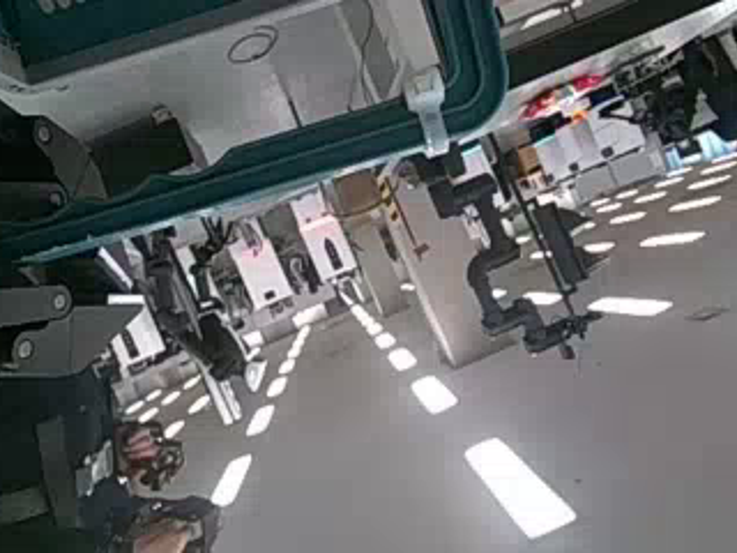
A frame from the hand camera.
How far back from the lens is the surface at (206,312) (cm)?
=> 244.6 centimetres
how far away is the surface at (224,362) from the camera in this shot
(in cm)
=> 236.6 centimetres
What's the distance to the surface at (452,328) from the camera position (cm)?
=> 561.6 centimetres
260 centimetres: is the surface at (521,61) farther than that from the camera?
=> No
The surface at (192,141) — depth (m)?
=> 2.620 metres
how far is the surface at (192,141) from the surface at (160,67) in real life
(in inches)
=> 22.4 inches
